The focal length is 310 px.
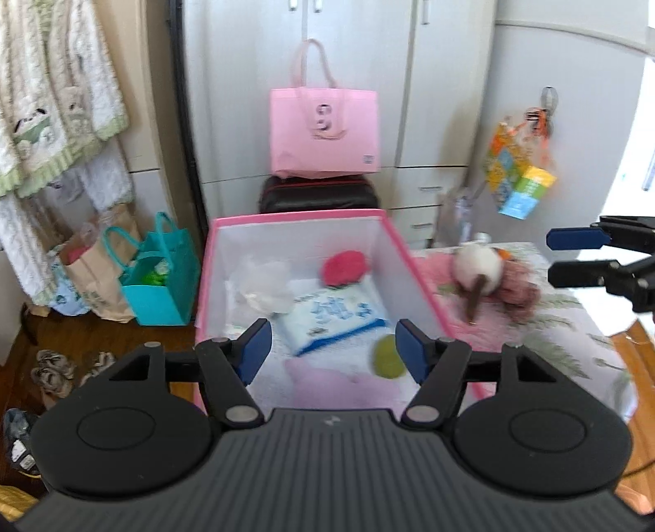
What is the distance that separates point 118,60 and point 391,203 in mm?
1168

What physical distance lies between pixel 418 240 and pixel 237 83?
1018 millimetres

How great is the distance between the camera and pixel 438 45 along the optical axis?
0.79 meters

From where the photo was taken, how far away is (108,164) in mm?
825

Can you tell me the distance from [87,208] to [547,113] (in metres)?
1.67

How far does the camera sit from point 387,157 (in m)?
1.05

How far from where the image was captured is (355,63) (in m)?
0.80

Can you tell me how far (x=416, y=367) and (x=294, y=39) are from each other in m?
0.93

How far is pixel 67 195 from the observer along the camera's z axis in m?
0.87

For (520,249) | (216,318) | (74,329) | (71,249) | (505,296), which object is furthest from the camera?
(74,329)

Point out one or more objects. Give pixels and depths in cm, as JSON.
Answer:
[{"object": "olive-green egg-shaped sponge", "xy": [388, 360], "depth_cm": 31.6}, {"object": "fuzzy red puff", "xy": [344, 267], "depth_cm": 37.4}]

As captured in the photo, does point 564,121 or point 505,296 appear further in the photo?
point 564,121

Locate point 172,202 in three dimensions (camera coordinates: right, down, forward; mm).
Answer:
(-611, -243, 1086)

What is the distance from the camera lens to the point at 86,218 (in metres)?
0.97

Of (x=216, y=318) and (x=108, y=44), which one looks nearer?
(x=216, y=318)

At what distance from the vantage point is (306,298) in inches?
14.84

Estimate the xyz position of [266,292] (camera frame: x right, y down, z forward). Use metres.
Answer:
(-0.066, 0.028, 0.327)

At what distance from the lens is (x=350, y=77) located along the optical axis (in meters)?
0.83
